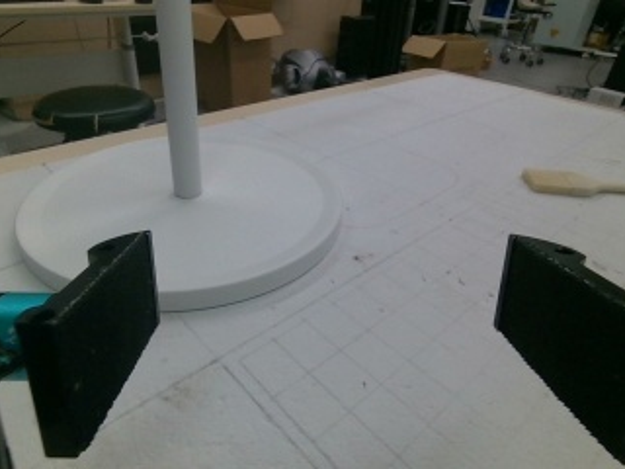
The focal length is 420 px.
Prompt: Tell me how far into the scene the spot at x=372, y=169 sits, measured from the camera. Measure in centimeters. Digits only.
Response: 37.4

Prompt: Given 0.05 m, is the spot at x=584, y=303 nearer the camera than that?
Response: nope

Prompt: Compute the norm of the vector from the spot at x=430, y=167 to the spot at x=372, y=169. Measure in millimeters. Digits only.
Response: 55

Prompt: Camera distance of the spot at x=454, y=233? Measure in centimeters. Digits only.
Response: 28.8

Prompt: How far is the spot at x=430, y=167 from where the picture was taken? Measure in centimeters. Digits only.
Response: 38.7

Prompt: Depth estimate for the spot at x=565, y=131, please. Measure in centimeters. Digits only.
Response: 50.9

